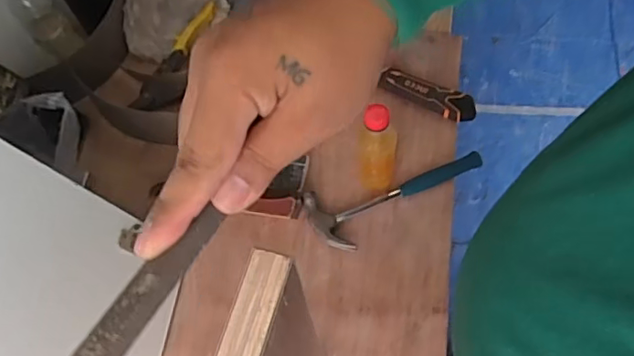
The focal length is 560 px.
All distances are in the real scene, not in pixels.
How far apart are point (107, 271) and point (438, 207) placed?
0.43 m

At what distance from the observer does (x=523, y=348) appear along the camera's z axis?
29.0cm

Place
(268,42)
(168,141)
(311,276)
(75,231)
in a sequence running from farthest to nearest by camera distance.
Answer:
(168,141) > (311,276) > (75,231) > (268,42)

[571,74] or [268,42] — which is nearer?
[268,42]

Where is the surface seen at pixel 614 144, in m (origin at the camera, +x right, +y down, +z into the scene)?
(0.143, -0.016, 0.255)

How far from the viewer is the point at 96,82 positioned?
0.89 metres

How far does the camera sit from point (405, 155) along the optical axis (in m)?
0.82

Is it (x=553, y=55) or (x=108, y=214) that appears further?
(x=553, y=55)

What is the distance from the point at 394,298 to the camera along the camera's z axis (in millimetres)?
721

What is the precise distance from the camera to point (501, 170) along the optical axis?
1.45 metres

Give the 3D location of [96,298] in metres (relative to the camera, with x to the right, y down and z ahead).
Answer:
(-0.238, 0.131, 0.633)

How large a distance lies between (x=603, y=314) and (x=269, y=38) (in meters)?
0.19

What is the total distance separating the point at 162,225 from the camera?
0.25 meters

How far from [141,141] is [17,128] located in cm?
15.3

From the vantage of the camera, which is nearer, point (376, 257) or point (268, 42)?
point (268, 42)

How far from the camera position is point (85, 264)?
2.054ft

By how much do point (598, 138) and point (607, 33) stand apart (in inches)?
59.92

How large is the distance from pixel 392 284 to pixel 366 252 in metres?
0.06

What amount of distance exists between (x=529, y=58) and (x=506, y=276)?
1438 mm

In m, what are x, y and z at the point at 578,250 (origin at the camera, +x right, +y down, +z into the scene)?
(0.131, 0.036, 0.264)

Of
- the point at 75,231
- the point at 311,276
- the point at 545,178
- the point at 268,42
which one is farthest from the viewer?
the point at 311,276

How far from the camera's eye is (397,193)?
2.536ft

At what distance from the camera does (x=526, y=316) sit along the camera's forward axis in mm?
289
